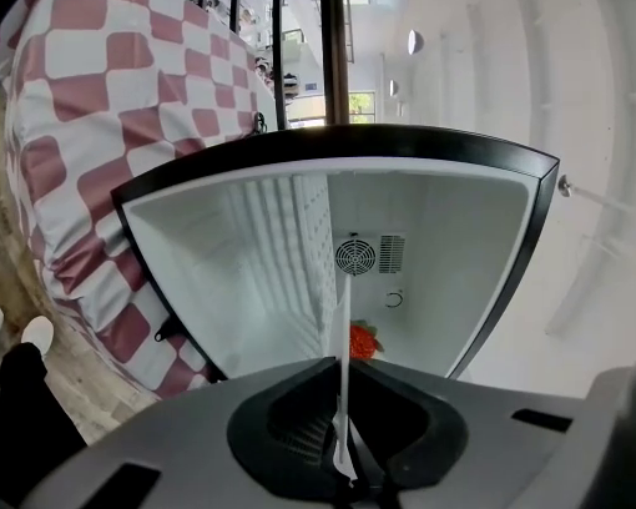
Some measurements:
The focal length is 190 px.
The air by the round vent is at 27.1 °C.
Prompt: need distance the surface at x=383, y=203 to the surface at x=394, y=265
Answer in cm. Digits only.
Response: 13.1

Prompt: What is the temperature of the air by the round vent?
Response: The air by the round vent is at 27.1 °C.

Prompt: which of the surface at x=394, y=265 and the point at x=344, y=363 does the camera see from farther away
Response: surface at x=394, y=265

Prompt: Calculate the distance from the point at x=344, y=363 to the surface at x=489, y=329. Answer in cm. Digits only.
Response: 19.1

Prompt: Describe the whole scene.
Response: A gripper holds a thin white object in front of an open, white-walled compartment with a dark rim, which has a round vent and a red-orange object inside. Dusty-pink and white checkered fabric lies to the left, with part of a person's leg and a white shoe near the edge. White surfaces fill the right side, and a bright room is visible at the top.

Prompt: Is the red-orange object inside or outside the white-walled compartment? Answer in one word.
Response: Inside

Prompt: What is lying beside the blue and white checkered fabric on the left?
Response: The checkered fabric on the left is dusty pink and white, not blue and white, and the dark-rimmed compartment is beside it.

